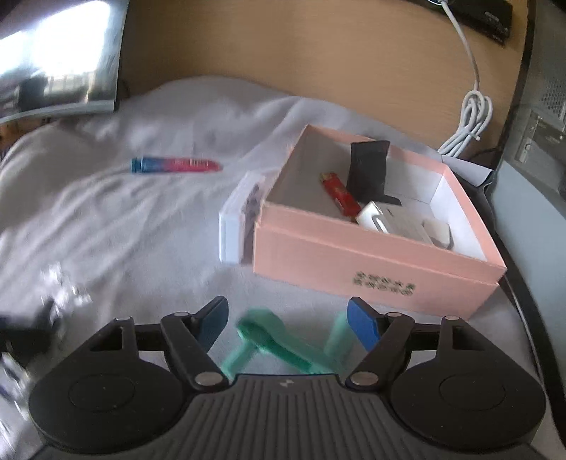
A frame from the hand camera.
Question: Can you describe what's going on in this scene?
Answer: A black gripper with blue tips reaches in from the bottom of the view over a surface covered with grey cloth. Behind it sits an open pink box with a few small items inside, with a small white block beside it and a red and blue stick-like object farther back. A wooden panel and a bundled white cable are in the background.

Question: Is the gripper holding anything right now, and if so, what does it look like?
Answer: A green, bent object, seemingly between the jaws

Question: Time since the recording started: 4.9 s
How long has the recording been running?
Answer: The recording has been running for 4.9 seconds.

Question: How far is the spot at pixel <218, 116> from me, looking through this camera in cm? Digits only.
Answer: 32.1

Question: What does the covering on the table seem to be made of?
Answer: Grey fabric

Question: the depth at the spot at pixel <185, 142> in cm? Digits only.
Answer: 33.3

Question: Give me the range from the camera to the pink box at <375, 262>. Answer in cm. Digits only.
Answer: 16.9

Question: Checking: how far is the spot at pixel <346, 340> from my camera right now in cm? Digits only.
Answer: 16.4

